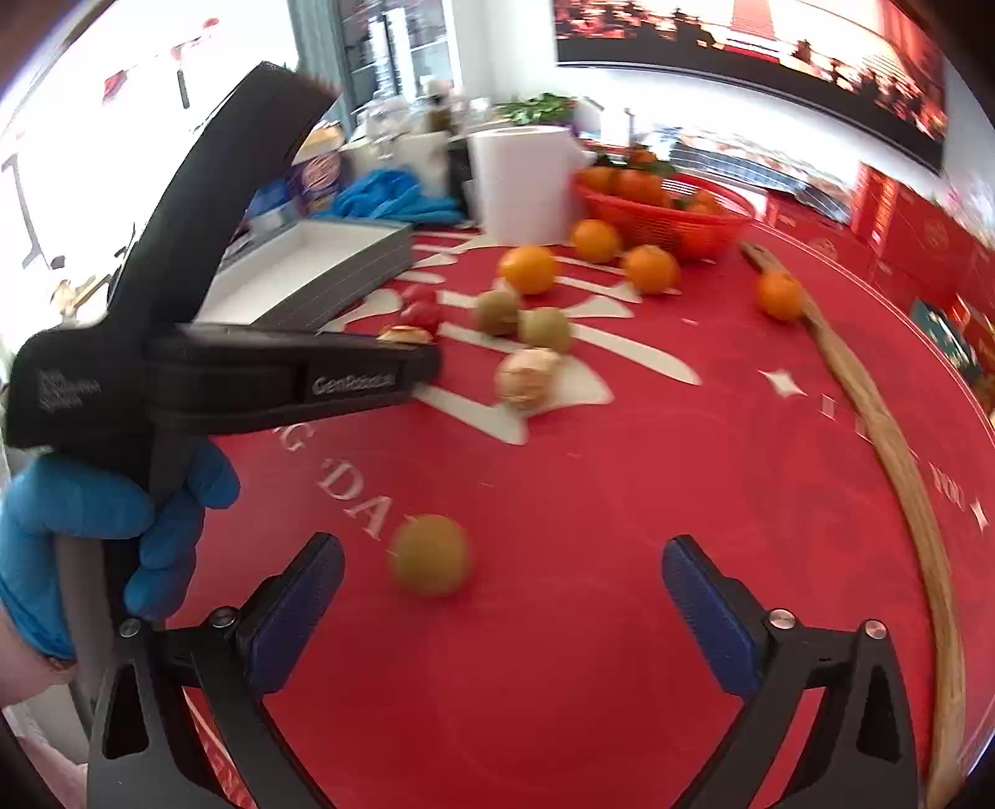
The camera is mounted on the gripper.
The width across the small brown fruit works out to 2.7 centimetres.
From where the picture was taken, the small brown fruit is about 11.1 centimetres away.
